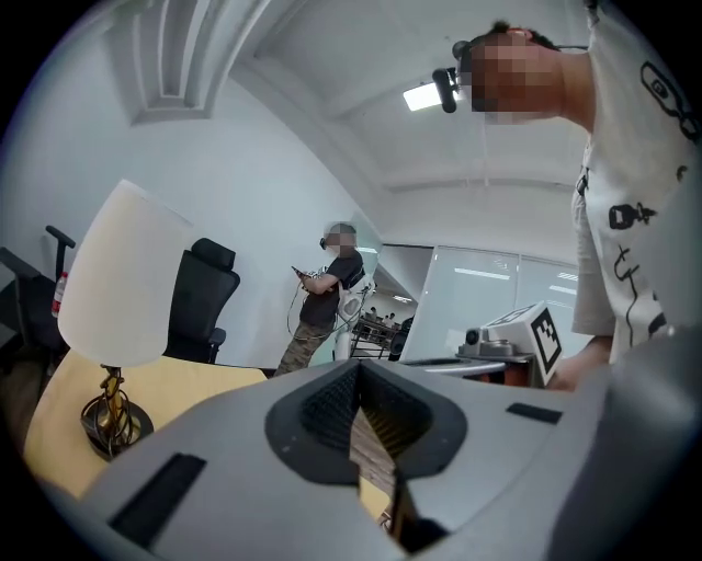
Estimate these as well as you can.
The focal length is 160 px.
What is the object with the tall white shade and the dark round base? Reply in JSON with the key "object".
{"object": "table lamp"}
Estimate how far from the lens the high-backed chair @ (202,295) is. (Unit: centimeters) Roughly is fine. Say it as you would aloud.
ninety-two centimetres
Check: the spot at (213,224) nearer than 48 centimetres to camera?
no
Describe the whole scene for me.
The room has white walls, a white ceiling with a bright light, and glass panels towards the back. One person in a white patterned shirt is close by on the right, while another in a dark top and camouflage trousers stands further back holding something. On the left are black office chairs and a light wooden surface, and a grey device fills the bottom of the view.
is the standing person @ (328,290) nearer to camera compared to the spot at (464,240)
yes
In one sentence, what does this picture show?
A fisheye view over a grey gripper shows an office-like room with two people, a lamp on a wooden table and black chairs.
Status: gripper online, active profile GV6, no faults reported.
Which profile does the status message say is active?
GV6
